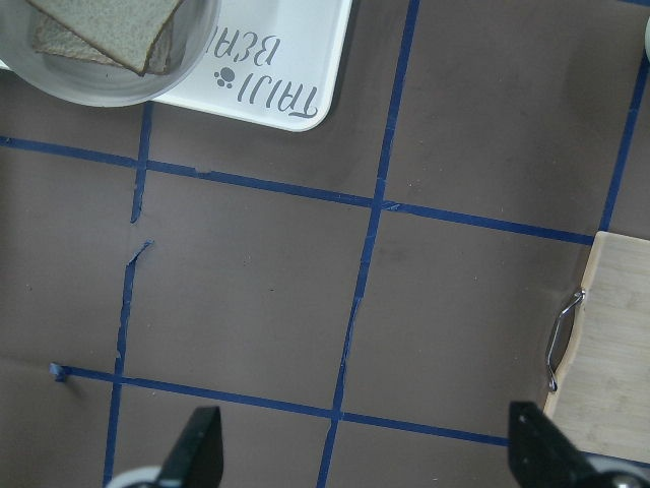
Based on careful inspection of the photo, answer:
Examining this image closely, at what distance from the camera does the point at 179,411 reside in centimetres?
52.4

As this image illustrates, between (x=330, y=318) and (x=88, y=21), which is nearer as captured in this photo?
(x=88, y=21)

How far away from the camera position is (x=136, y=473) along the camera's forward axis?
53.8cm

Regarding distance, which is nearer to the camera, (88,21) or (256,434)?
(88,21)

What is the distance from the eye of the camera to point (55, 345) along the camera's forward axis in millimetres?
511

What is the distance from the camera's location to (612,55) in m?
0.460

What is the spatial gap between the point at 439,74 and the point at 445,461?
16.58 inches

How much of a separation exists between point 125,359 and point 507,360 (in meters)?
0.417

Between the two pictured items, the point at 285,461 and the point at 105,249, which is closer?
the point at 105,249

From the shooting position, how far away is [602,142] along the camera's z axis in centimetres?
47.4

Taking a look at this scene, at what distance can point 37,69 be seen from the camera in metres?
0.389

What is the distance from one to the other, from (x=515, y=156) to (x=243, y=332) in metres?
0.339

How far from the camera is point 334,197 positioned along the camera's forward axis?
1.592ft

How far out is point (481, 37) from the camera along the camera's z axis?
459 mm

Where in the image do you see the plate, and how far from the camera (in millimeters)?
[123,94], 403 millimeters

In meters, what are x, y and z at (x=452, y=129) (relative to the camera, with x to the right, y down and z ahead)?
(0.122, -0.112, 0.473)

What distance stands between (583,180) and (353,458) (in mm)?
390

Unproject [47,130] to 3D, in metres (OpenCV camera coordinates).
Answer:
(-0.288, -0.112, 0.475)
